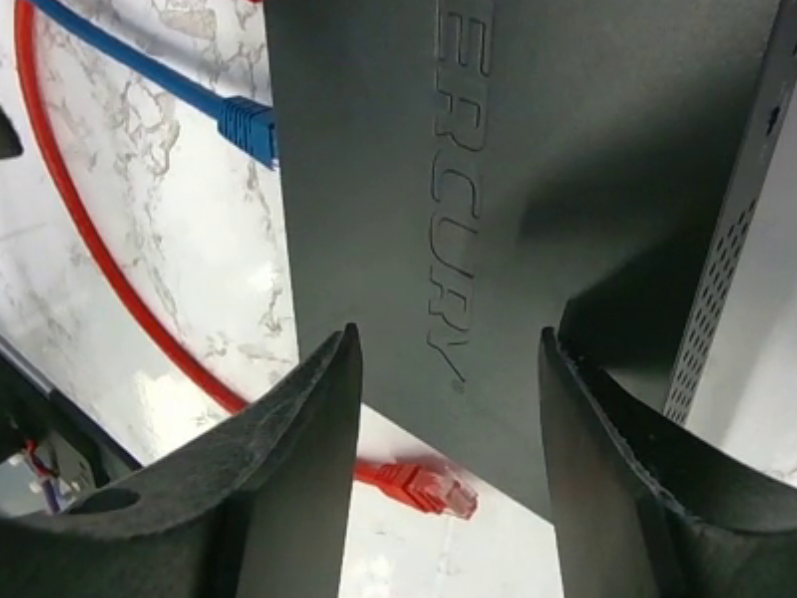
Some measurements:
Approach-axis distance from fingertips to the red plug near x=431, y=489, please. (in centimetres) 1.5 centimeters.
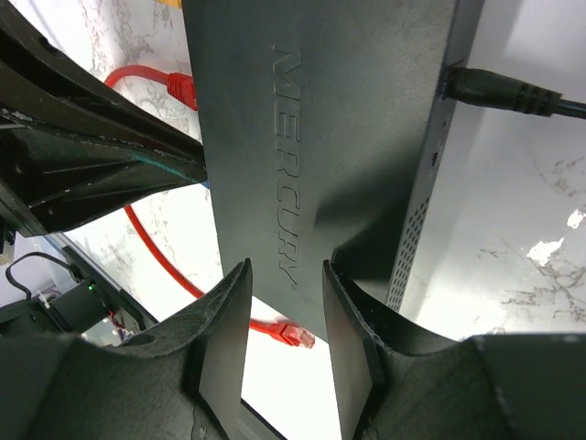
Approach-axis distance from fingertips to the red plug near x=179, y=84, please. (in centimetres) 8.0 centimeters.
